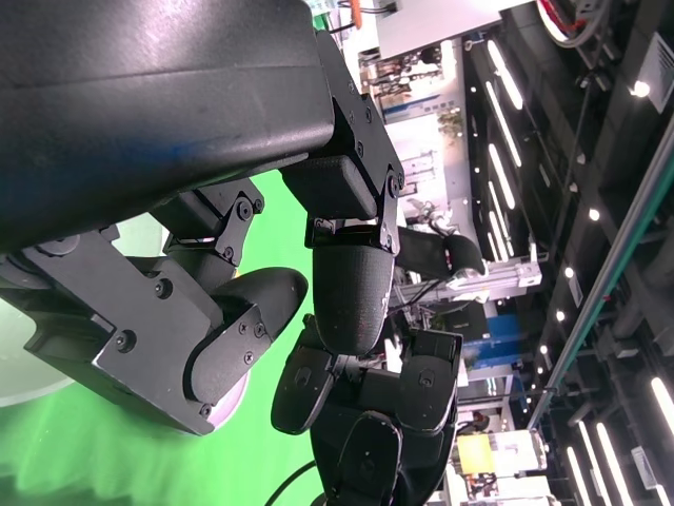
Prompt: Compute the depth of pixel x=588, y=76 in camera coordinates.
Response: Pixel x=588, y=76 sits 3.85 m from the camera.

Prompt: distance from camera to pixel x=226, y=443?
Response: The camera sees pixel x=226, y=443 at a depth of 0.42 m.

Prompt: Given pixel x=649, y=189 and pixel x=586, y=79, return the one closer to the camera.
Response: Of pixel x=649, y=189 and pixel x=586, y=79, nearest the camera position is pixel x=649, y=189.

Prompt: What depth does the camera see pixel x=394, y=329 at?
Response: Looking through the camera, pixel x=394, y=329 is about 2.92 m away.

